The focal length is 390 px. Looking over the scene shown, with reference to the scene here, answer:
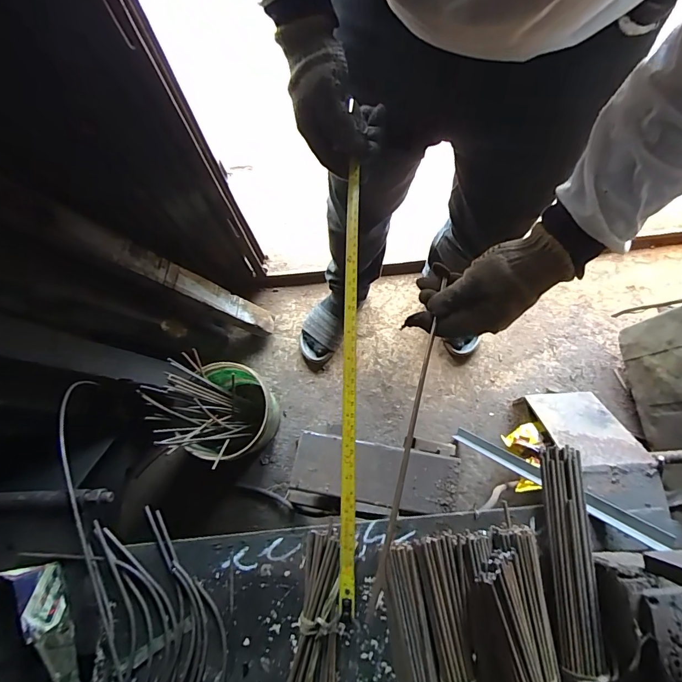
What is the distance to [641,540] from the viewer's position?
0.582 metres

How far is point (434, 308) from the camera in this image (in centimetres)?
40.9

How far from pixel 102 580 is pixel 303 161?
4.119ft

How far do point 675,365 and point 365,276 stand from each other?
665 millimetres

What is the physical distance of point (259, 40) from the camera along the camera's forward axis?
3.545ft

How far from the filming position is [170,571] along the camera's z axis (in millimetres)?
549

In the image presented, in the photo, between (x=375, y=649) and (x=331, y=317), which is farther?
(x=331, y=317)

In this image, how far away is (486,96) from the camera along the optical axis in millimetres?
535

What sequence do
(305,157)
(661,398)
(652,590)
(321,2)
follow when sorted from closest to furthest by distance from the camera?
(321,2) < (652,590) < (661,398) < (305,157)

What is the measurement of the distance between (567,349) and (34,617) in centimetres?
112.1

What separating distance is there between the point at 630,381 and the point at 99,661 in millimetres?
1130

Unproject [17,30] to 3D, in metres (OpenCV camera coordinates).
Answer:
(-0.356, -0.343, 0.437)

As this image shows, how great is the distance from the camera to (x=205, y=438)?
31.72 inches

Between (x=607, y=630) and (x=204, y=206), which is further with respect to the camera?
(x=204, y=206)

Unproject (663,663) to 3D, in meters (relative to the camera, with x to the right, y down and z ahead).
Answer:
(0.346, 0.344, 0.420)

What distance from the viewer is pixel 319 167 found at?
1.374 m

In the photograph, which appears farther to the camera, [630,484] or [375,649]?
[630,484]

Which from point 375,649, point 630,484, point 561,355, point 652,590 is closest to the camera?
point 652,590

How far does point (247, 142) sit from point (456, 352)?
91.4 cm

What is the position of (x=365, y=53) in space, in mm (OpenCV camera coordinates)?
(33, -387, 517)

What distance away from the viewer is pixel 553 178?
537mm

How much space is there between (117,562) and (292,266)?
77.7cm

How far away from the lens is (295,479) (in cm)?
66.8
